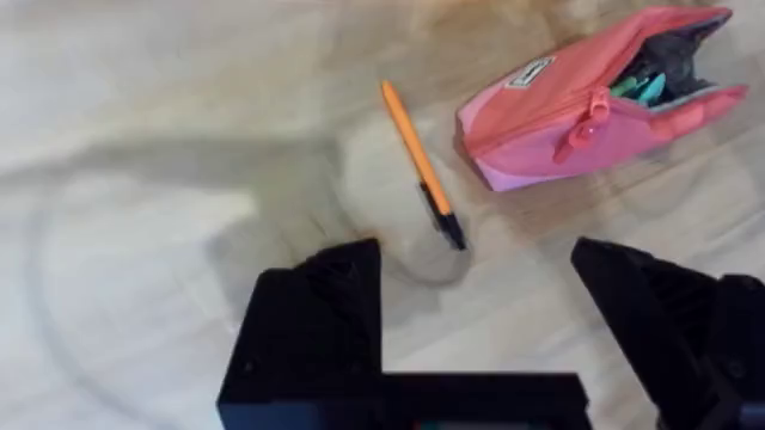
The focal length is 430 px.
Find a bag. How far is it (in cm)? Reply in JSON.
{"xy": [551, 129], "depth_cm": 28.8}
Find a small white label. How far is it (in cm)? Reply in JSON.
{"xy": [521, 79], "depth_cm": 32.8}
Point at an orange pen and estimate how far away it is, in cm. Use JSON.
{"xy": [432, 186], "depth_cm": 34.1}
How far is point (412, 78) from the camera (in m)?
0.343
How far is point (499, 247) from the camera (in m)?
0.372
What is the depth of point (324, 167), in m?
0.322
